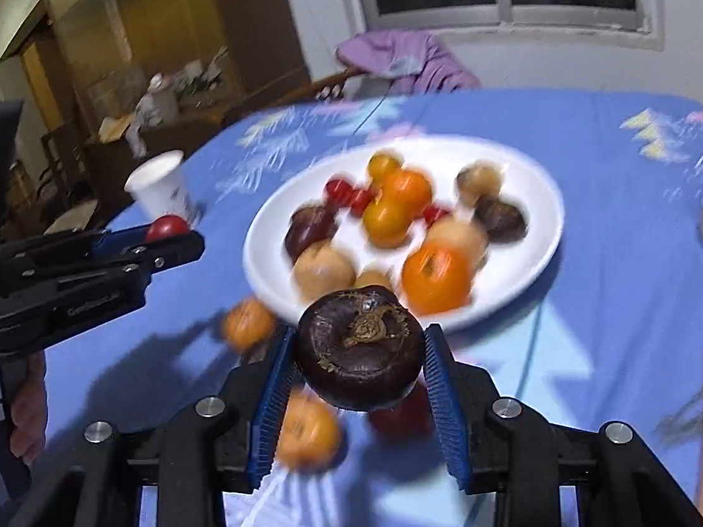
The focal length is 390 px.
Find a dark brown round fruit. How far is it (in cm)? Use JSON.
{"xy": [362, 355], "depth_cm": 11.3}
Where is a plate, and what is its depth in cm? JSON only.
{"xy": [541, 217], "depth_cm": 27.8}
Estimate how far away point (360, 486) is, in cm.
17.5
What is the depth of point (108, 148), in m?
1.410
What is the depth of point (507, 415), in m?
0.073
